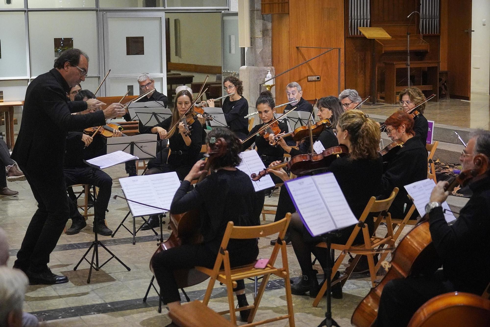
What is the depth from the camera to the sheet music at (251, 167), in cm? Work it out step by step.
Edges: (242, 151), (264, 189)
Real size parallel to the image plane: about 32.4 cm
Apparent size = sqrt((264 - 242)^2 + (189 - 151)^2) = 44 px
Focal length: about 1170 px
Depth = focal length * real size / apparent size = 1170 * 32.4 / 44 = 861.5 cm
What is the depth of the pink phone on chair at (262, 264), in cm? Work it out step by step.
Edges: (254, 267), (269, 259)
Real size parallel to the image plane: about 9.6 cm
Apparent size = sqrt((269 - 254)^2 + (267 - 259)^2) = 17 px
Depth = focal length * real size / apparent size = 1170 * 9.6 / 17 = 660.7 cm
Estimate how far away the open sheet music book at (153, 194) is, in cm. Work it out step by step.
Edges: (122, 191), (180, 183)
Real size parallel to the image plane: about 36.7 cm
Apparent size = sqrt((180 - 122)^2 + (191 - 183)^2) = 59 px
Depth = focal length * real size / apparent size = 1170 * 36.7 / 59 = 727.8 cm
